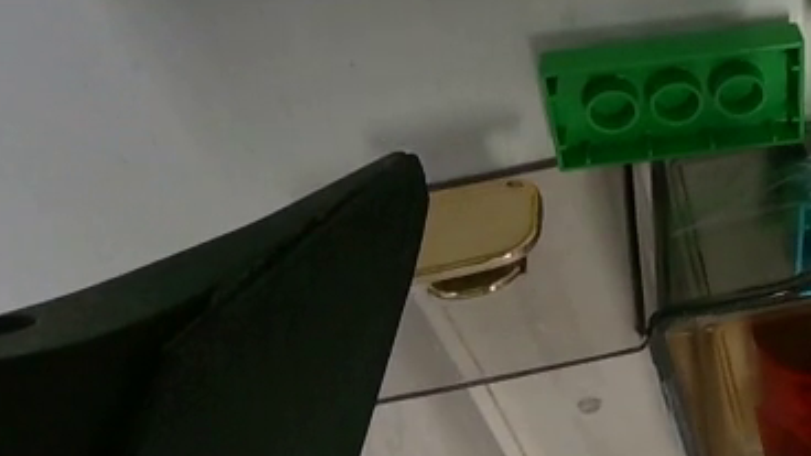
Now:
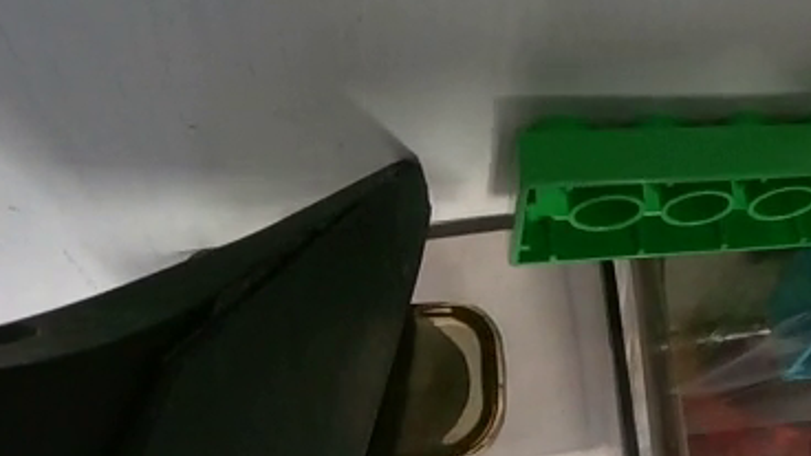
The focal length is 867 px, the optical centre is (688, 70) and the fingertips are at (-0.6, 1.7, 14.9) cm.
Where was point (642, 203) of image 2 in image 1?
[635, 100]
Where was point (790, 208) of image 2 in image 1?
[749, 104]
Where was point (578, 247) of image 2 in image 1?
[604, 149]
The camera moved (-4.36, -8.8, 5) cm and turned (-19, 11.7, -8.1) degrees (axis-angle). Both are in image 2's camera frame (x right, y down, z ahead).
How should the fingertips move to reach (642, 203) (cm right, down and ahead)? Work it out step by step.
Same point in image 1: (635, 100)
Lens distortion: small
Corrected for the turn = (635, 100) rotated by (19, -11.7, 8.1) degrees = (462, -222)
Disparity in y = -222 − 203 = -425 px
Pixels from centre = -222 − 70 = -292 px
Depth = (focal length × move down − pixels from centre × move ahead) ÷ disparity = (867 × (-8.8) − (-292) × 5) ÷ (-425) = (-7629.6 − (-1460)) ÷ (-425) = -6169.6 ÷ (-425) = 14.5 cm
Right of the camera = (x − centre x) × depth ÷ focal length = (642 − 688) × 14.5 ÷ 867 = -0.8 cm
Down from the camera = (y − centre y) × depth ÷ focal length = (203 − 70) × 14.5 ÷ 867 = 2.2 cm
From the fingertips = (right, down, depth) − fingertips = (-0.8, 2.2, 14.5) − (-0.6, 1.7, 14.9) = (-0.2, 0.5, -0.4) cm
Between the fingers? yes
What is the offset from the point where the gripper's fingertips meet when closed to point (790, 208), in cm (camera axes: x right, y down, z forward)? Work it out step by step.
Same point in image 1: (749, 104)
Lens distortion: small
Corrected for the turn = (749, 104) rotated by (19, -11.7, 8.1) degrees = (584, -196)
Disparity in y = -196 − 208 = -404 px
Pixels from centre = -196 − 70 = -266 px
Depth = (focal length × move down − pixels from centre × move ahead) ÷ disparity = (867 × (-8.8) − (-266) × 5) ÷ (-404) = (-7629.6 − (-1330)) ÷ (-404) = -6299.6 ÷ (-404) = 15.6 cm
Right of the camera = (x − centre x) × depth ÷ focal length = (790 − 688) × 15.6 ÷ 867 = 1.8 cm
Down from the camera = (y − centre y) × depth ÷ focal length = (208 − 70) × 15.6 ÷ 867 = 2.5 cm
From the fingertips = (right, down, depth) − fingertips = (1.8, 2.5, 15.6) − (-0.6, 1.7, 14.9) = (2.4, 0.8, 0.7) cm
Between the fingers? maybe
